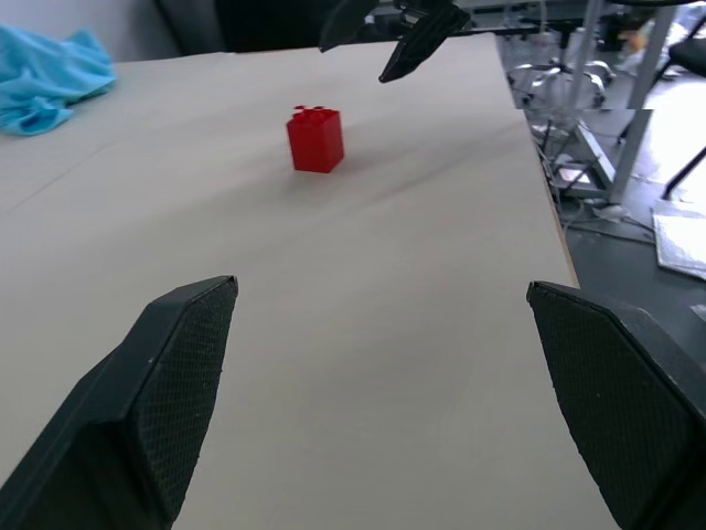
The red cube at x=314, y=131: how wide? 0.040 meters, roughly.
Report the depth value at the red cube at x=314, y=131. That's 0.319 meters.
